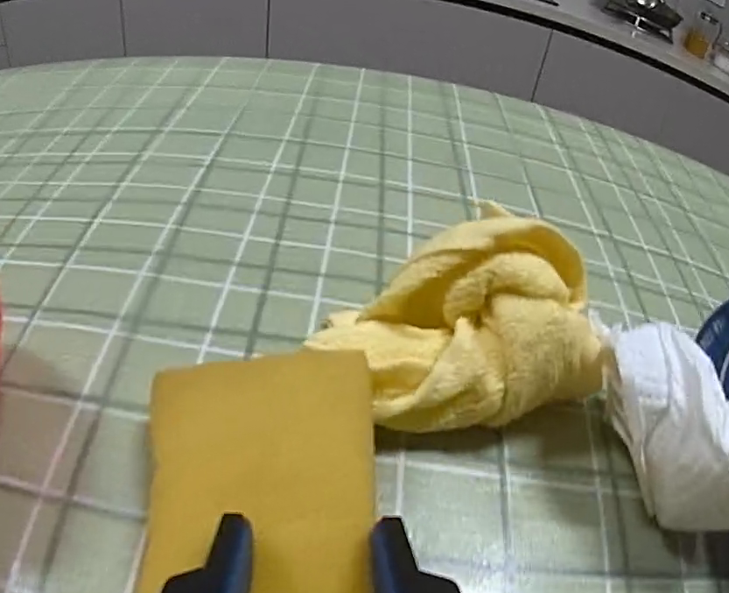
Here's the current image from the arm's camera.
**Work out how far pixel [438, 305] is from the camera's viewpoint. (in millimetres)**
About 185 millimetres.

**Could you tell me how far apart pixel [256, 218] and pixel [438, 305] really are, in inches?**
Approximately 4.9 inches.

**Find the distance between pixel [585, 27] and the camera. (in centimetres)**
135.2 centimetres.

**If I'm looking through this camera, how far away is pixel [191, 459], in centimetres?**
About 13.8 centimetres from the camera.

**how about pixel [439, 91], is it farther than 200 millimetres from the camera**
yes

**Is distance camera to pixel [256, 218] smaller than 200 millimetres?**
no

